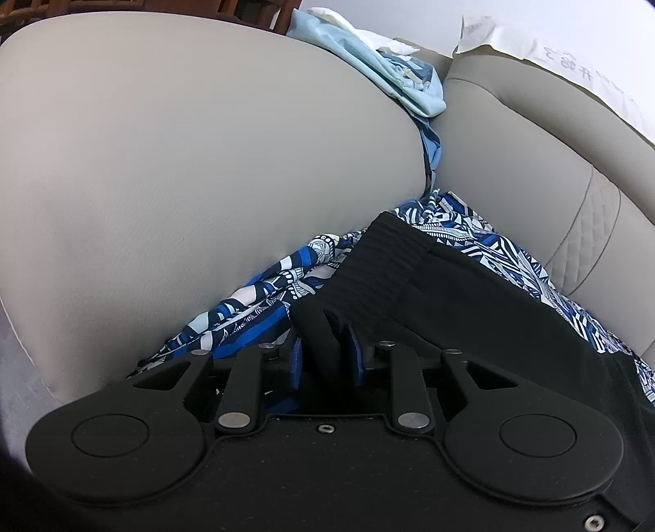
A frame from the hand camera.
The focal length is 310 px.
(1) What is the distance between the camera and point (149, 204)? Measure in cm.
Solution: 12.4 centimeters
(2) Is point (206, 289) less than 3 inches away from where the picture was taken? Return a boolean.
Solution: false
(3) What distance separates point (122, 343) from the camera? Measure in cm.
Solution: 11.4 centimeters
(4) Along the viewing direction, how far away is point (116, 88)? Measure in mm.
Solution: 116 millimeters
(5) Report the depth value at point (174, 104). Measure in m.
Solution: 0.143 meters
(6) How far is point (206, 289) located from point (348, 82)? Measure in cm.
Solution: 31.1 centimeters
